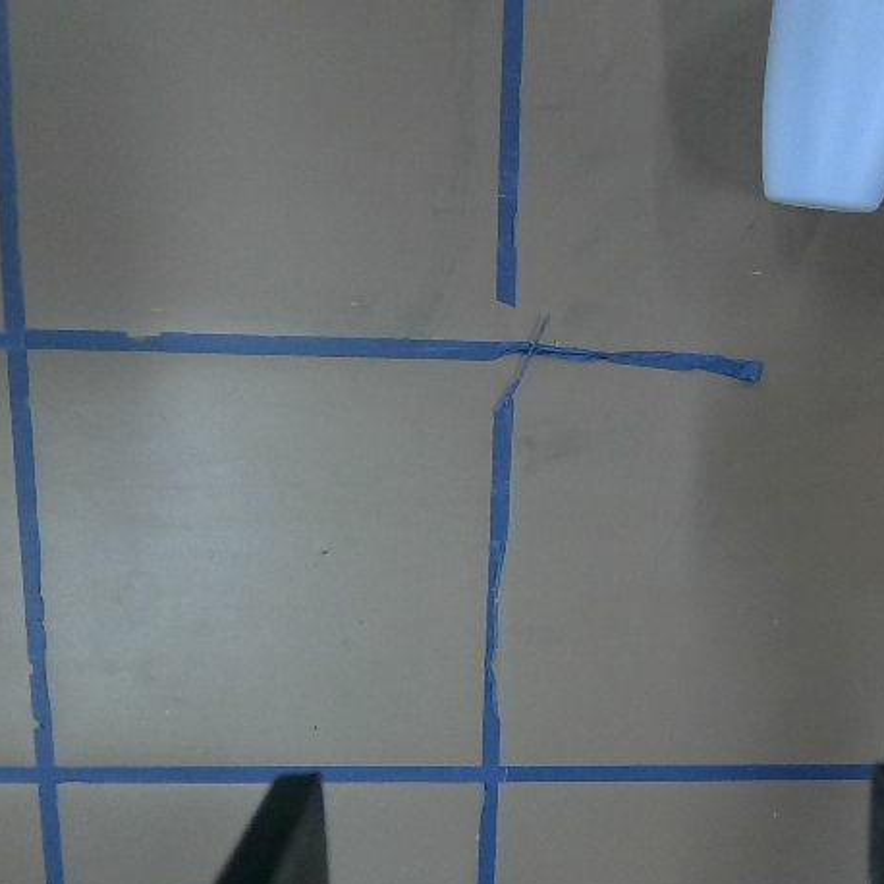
### Determine if the cup at column 850, row 107 is positioned left of the end effector. Answer yes or no.
No

### Along the line the hand is pointing, how far ahead of the fingertips does the cup at column 850, row 107 lie? A rough figure will do.
Roughly 25cm ahead of the tips.

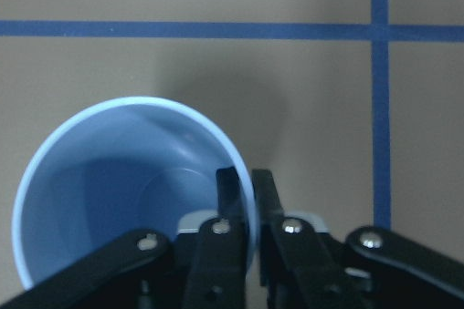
### Determine if the pale blue cup at column 99, row 188 is positioned left of the end effector. Answer yes or no.
Yes

